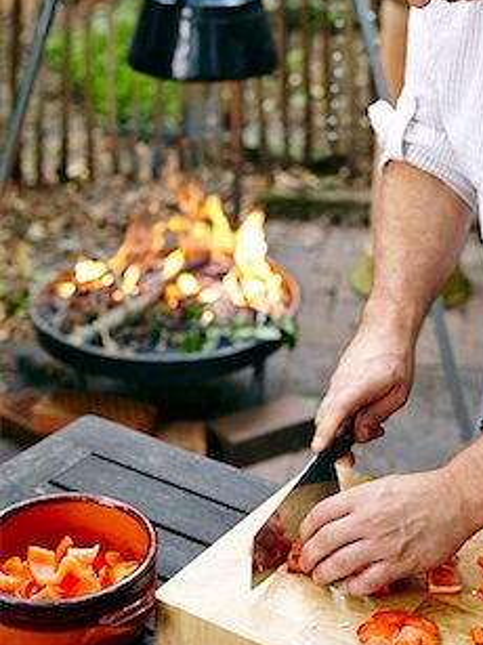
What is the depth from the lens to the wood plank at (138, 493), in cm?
217.6
